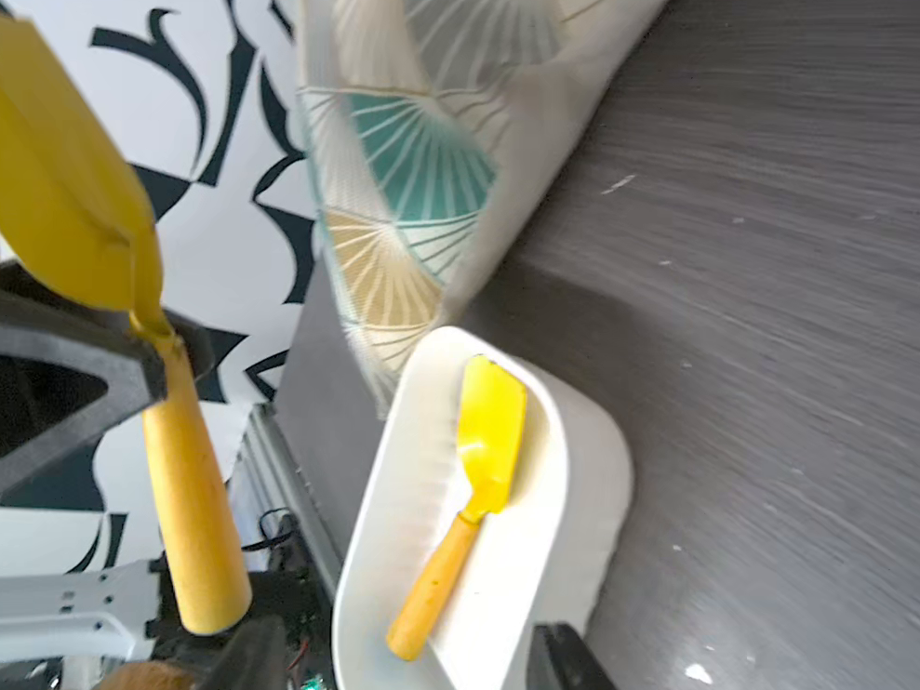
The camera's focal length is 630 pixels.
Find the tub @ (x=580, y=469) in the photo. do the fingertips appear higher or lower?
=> Lower
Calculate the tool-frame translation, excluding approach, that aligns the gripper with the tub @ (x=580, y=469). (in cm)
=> right: 7.3; down: 11.7
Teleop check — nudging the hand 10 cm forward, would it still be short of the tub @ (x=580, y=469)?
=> Yes
